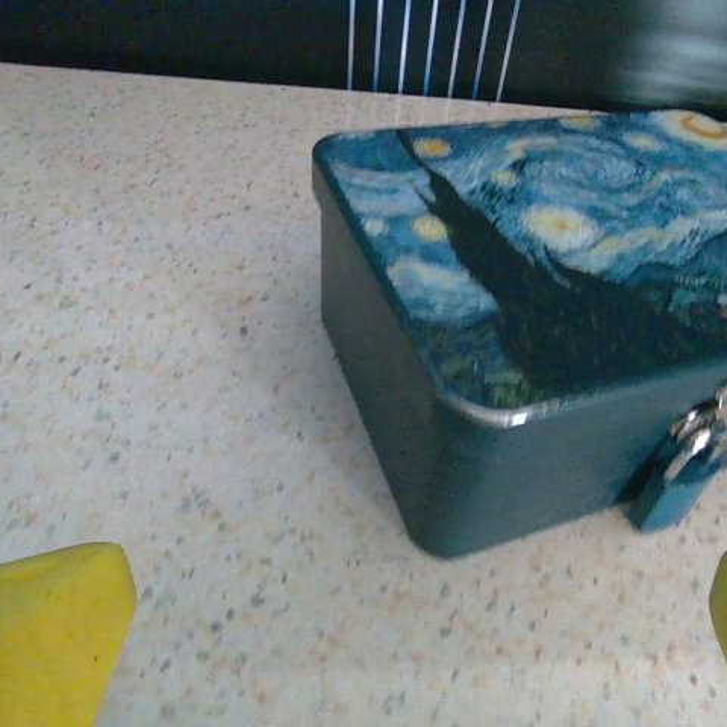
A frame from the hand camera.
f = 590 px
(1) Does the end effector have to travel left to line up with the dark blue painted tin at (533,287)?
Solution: No.
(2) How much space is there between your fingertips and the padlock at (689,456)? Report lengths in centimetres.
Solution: 11.1
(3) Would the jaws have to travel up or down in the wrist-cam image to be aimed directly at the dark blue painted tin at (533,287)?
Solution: up
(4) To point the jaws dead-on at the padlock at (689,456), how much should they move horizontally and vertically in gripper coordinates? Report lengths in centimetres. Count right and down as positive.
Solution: 7.8, 2.9
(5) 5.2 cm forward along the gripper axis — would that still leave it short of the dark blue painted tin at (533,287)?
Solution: Yes.
